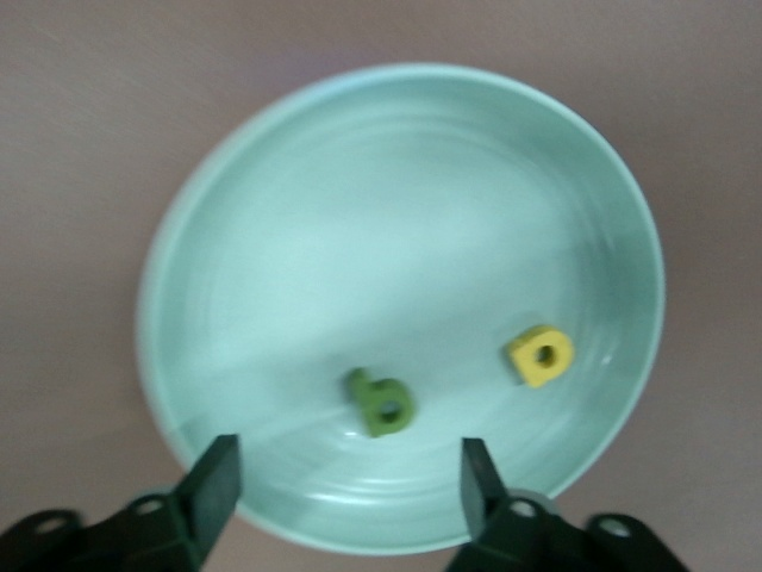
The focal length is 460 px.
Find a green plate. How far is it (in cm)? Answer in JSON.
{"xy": [408, 215], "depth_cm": 17.9}
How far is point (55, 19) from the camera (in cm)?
14.8
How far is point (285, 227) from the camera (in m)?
0.172
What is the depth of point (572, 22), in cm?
17.0
